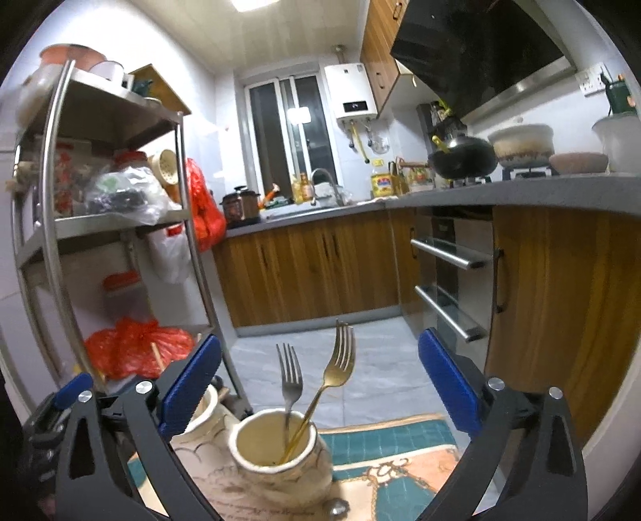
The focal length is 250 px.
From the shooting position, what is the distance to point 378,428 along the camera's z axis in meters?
0.265

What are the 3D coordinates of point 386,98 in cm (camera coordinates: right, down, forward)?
(46.6, -118.8, 143.1)

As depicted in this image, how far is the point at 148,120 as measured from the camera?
1.905ft

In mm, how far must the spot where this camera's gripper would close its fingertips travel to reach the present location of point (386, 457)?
217

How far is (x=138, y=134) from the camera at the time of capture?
660mm

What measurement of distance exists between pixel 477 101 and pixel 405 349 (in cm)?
139.3

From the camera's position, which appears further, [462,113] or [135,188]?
[462,113]

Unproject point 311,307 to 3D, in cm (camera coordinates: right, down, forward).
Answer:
(-6.3, 29.0, 165.7)

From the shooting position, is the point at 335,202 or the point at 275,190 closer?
the point at 335,202

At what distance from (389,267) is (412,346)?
1.761ft

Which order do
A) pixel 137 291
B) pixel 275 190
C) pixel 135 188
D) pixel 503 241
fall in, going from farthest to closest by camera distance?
pixel 275 190 → pixel 137 291 → pixel 135 188 → pixel 503 241

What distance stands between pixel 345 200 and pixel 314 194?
0.838ft

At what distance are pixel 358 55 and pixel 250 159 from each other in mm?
1468

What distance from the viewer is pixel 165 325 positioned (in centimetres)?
99.4

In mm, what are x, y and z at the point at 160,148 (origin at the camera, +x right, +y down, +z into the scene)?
(-891, -647, 1053)

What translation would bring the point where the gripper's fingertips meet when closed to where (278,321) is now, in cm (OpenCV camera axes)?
(-29.7, 35.8, 156.3)

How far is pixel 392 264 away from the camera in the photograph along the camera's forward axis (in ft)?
5.148

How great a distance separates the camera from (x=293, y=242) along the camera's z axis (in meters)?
1.565

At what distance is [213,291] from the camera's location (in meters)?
1.541

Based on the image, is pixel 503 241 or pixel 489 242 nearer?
pixel 503 241

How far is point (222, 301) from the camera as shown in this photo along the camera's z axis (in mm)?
1648

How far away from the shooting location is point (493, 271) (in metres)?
0.475

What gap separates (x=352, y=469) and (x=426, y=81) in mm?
1613

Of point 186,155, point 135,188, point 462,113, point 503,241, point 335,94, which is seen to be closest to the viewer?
point 503,241

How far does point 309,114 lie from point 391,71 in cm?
106.3

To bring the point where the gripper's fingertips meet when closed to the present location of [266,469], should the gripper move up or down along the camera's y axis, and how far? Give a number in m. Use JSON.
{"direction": "down", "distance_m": 0.125}

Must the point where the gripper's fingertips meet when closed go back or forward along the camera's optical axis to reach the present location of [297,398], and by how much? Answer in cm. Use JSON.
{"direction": "forward", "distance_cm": 8.8}
